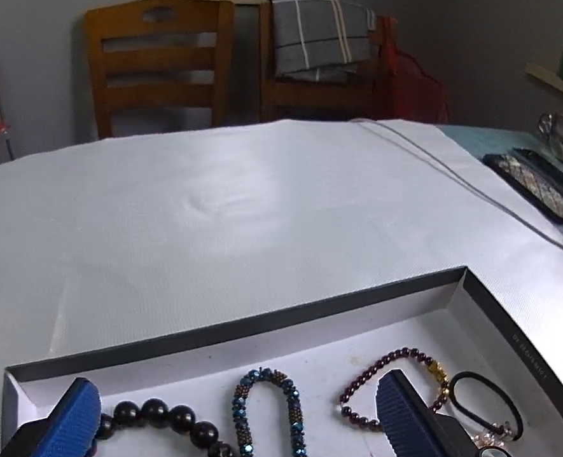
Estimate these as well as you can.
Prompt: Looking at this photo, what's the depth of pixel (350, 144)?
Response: 499 millimeters

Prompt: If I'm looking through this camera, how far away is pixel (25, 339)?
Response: 210 millimeters

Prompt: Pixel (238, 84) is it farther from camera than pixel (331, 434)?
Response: yes

